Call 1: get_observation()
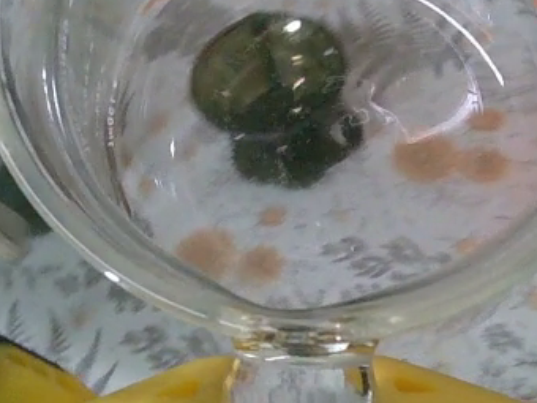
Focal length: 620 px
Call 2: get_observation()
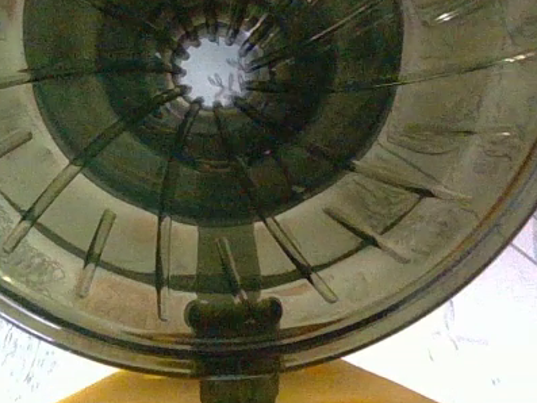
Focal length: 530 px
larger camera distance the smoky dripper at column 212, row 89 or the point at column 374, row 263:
smoky dripper at column 212, row 89
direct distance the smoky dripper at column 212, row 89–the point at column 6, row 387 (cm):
11.6
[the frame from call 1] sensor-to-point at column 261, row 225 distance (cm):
43.8
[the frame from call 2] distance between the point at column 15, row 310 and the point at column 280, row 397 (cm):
3.9
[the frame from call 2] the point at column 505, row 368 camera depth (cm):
17.1
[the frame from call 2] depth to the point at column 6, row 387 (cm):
16.7
